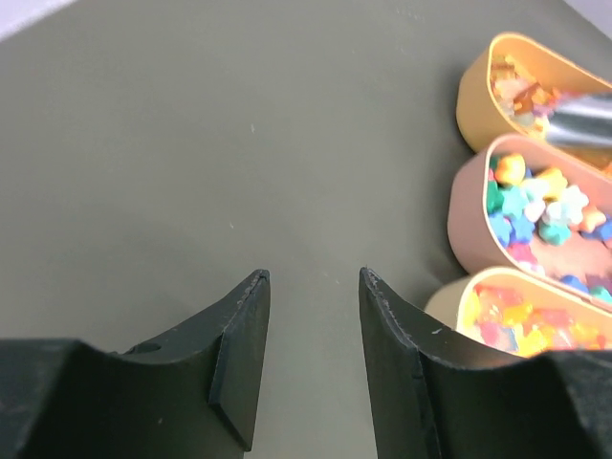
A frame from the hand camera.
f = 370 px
[request] Give the depth of point x=524, y=69 relative to the camera. No need to be exact.
[reply] about 31 cm
[request] Is point x=362, y=220 at a shallower depth than point x=57, y=177?
[reply] no
[request] Of point x=585, y=128 and point x=489, y=220, which sits deeper in the scene?
[reply] point x=585, y=128
[request] Determine whether point x=579, y=135 is positioned at a distance of less than 15 cm from the camera.
[reply] no
[request] How far off is point x=585, y=128 from point x=362, y=220? No need to be exact.
[reply] about 21 cm
